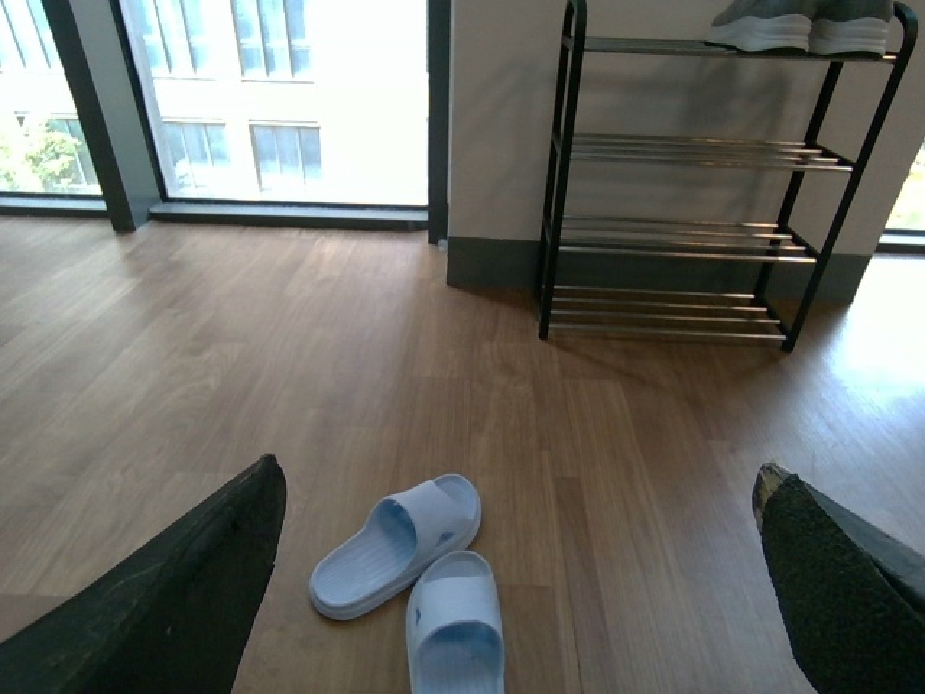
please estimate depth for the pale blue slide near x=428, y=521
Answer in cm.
64.5 cm
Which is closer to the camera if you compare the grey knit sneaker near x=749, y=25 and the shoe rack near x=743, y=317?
The grey knit sneaker
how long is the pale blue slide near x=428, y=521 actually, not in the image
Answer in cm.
22.5 cm
